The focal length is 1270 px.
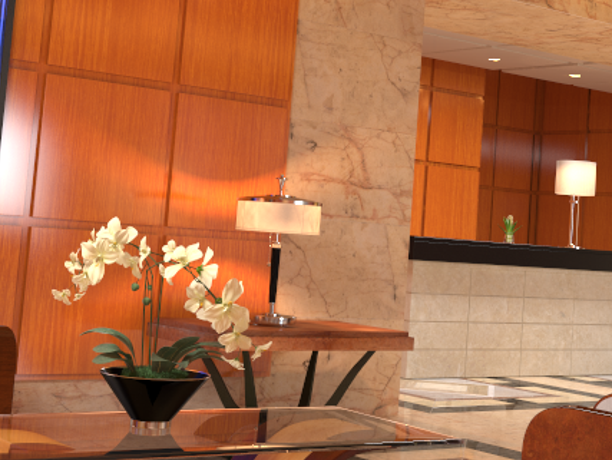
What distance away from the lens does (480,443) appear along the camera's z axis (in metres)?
7.28

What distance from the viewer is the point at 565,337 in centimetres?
1151

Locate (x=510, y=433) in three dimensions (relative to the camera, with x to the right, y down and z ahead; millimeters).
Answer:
(1235, 1215, 7750)

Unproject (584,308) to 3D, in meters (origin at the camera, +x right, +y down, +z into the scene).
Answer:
(2.55, 0.72, 11.66)

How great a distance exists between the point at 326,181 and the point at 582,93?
9.18 meters

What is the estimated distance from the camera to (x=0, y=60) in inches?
255

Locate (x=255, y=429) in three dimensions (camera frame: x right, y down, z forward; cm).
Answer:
(-15, 61, 401)

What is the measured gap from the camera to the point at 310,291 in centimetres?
781

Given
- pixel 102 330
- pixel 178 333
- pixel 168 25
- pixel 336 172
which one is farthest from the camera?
pixel 336 172

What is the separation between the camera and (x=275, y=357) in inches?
302

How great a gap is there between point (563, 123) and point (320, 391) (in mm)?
9481

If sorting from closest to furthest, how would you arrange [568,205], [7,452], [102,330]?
[7,452] → [102,330] → [568,205]

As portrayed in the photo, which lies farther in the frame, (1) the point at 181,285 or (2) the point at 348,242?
(2) the point at 348,242

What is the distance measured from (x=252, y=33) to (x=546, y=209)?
32.4 ft

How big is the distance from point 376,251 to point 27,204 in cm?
238

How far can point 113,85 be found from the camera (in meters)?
6.91

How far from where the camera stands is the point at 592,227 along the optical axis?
52.4ft

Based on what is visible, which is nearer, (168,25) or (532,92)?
(168,25)

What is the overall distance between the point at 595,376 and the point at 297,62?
5.41m

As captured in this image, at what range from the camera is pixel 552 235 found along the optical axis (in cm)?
1653

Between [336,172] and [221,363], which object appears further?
[336,172]

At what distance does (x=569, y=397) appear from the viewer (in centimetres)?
985

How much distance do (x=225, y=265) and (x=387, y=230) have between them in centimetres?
126
